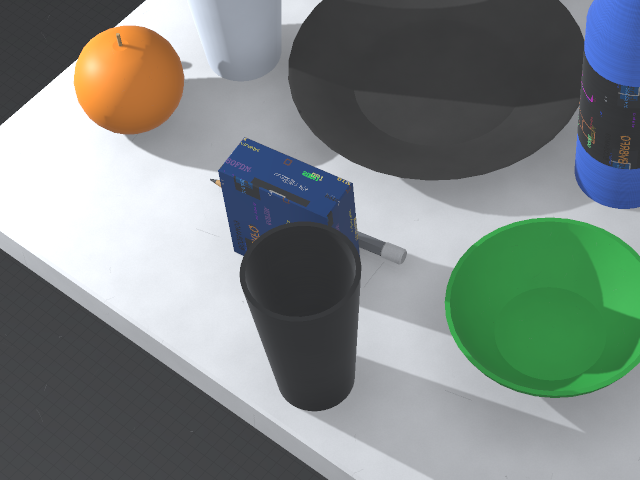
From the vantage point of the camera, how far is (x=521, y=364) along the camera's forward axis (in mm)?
961

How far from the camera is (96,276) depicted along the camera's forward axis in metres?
1.027

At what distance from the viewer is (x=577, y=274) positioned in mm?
988

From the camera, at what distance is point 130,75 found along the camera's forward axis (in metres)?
1.043

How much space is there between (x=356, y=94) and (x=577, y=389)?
0.283m

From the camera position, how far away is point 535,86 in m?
1.082

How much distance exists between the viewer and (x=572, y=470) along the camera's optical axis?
0.922m

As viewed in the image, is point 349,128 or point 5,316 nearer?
point 349,128

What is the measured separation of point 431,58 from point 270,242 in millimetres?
262

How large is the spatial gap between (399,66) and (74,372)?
73.3cm

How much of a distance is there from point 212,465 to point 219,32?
676mm

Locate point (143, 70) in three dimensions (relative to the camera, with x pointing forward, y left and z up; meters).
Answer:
(1.045, 0.113, 0.108)

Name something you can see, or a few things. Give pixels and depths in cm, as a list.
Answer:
- cup (301, 287): 93.9 cm
- bowl (547, 307): 98.3 cm

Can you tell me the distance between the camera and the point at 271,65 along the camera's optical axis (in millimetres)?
1114

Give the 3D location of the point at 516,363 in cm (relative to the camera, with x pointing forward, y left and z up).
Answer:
(96.2, -11.5, -7.3)

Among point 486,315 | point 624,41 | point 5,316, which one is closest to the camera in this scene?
point 624,41

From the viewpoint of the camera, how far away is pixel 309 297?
3.104 feet

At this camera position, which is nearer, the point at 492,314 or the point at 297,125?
the point at 492,314
